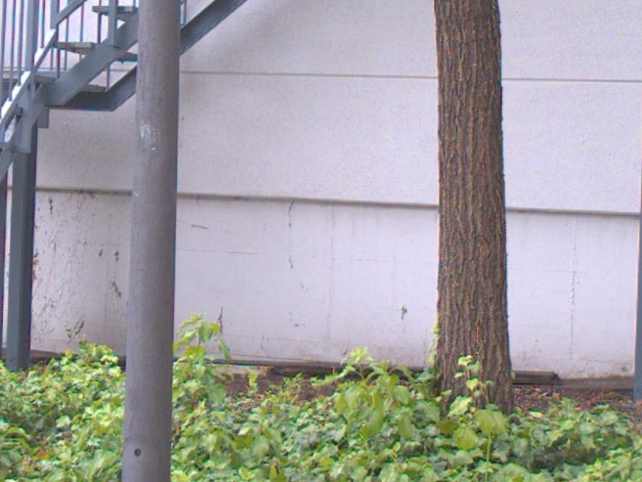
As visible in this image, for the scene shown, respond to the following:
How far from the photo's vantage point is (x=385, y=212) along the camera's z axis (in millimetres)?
9886

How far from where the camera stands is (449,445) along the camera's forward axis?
17.2ft

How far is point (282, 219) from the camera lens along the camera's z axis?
397 inches

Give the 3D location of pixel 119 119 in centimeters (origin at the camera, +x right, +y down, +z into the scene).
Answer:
(-132, -76, 1026)

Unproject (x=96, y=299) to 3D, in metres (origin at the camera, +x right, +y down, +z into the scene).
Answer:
(-1.48, 0.37, 10.35)

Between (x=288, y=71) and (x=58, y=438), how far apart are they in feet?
13.3

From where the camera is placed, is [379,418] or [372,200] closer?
[379,418]

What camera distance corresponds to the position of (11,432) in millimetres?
6318

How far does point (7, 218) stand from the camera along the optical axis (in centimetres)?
971

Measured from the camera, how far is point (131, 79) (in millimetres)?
10207

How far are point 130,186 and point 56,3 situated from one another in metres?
1.26

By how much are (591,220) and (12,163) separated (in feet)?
11.4

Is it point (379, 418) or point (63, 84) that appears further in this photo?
point (63, 84)

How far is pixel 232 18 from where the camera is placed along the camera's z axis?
983 cm

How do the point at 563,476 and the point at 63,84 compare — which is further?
the point at 63,84

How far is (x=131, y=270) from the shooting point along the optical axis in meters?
10.3

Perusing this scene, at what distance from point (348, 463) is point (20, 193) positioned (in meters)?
5.57

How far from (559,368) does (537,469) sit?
4625 millimetres

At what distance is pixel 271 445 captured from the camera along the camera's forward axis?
4960mm

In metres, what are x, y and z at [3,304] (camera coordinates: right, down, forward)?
(-1.97, 0.38, 9.71)

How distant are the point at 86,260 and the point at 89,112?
963 mm
